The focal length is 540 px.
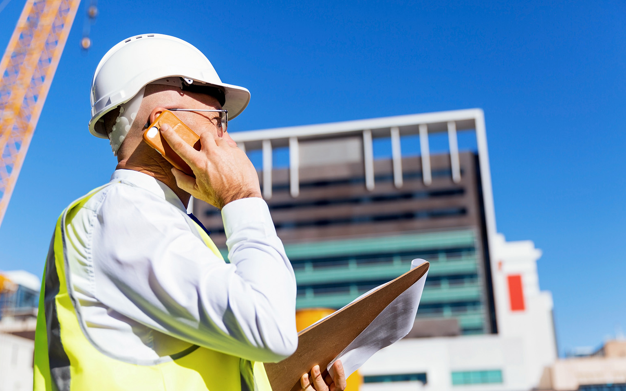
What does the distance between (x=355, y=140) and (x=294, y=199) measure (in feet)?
39.1

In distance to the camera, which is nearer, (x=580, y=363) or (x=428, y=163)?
(x=580, y=363)

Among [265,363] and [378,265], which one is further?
[378,265]

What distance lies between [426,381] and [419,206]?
25082mm

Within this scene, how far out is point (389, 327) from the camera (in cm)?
179

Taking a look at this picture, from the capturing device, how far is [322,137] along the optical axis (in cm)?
7631

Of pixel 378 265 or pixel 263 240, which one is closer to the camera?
pixel 263 240

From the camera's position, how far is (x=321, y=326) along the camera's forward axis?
5.12ft

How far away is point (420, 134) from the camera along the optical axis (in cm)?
7190

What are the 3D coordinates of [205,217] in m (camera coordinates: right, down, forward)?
(-15.14, 3.12, 75.41)

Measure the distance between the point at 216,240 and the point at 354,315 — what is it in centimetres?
7673

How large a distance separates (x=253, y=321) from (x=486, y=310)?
2854 inches

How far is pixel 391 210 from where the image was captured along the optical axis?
7333cm

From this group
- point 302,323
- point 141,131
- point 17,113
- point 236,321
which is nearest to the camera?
point 236,321

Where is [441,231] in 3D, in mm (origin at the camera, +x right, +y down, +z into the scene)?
(16944, 4764, 71026)

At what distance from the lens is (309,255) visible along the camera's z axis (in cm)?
7356

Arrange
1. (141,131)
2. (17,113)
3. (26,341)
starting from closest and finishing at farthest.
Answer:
(141,131) → (17,113) → (26,341)

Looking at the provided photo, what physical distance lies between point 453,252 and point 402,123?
18.4 metres

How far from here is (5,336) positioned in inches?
1980

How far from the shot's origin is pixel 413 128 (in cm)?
7214

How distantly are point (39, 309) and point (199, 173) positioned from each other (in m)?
0.58

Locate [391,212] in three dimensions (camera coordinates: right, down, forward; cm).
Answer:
(1077, 236, 7333)

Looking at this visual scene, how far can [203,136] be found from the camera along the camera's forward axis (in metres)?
1.40
